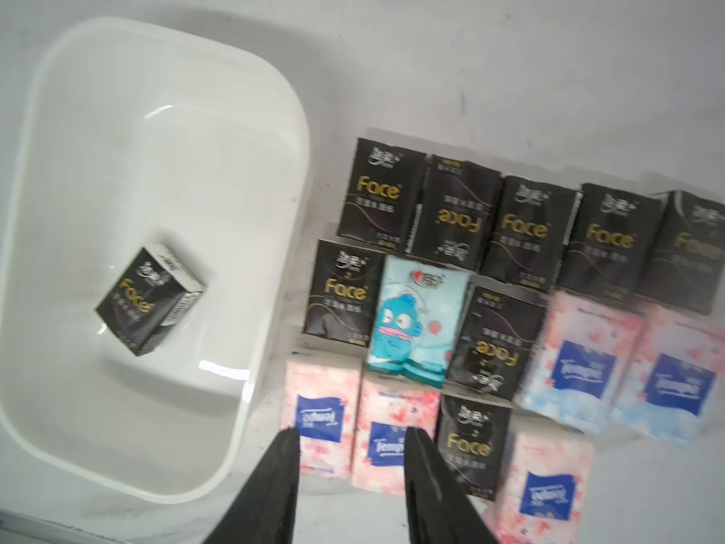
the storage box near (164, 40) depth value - 0.162 metres
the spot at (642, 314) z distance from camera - 0.196 metres
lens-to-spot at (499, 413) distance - 0.205 metres
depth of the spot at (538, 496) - 0.198 metres
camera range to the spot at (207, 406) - 0.231 metres
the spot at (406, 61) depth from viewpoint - 0.213 metres
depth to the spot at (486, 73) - 0.211 metres
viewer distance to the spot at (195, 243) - 0.225 metres
